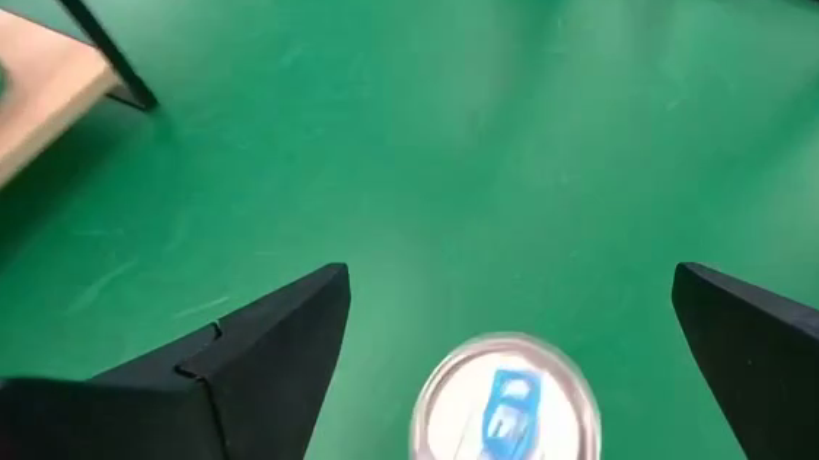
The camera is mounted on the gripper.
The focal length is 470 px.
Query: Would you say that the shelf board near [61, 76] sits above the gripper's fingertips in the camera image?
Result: Yes.
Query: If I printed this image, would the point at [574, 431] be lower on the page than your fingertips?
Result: Yes.
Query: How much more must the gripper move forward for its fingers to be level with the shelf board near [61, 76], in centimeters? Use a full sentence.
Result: Looking down the gripper's axis, the fingertips are behind the shelf board near [61, 76] by 19.6 centimeters.
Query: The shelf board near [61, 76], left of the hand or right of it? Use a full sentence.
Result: The shelf board near [61, 76] is positioned to the gripper's left.
